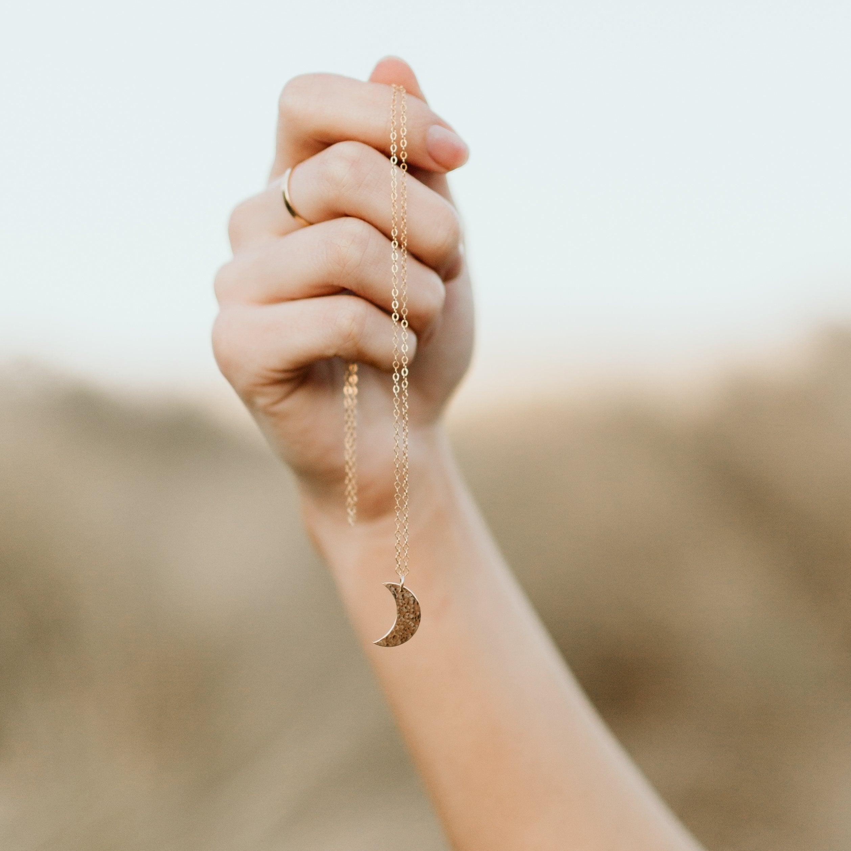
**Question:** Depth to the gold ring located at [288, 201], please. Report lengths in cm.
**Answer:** Estimated at 26.9 cm.

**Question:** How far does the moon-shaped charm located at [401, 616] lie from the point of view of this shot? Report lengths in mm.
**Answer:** It's roughly 271 mm from the lens.

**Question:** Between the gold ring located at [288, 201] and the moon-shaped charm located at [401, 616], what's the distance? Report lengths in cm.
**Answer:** I get 10.7 cm.

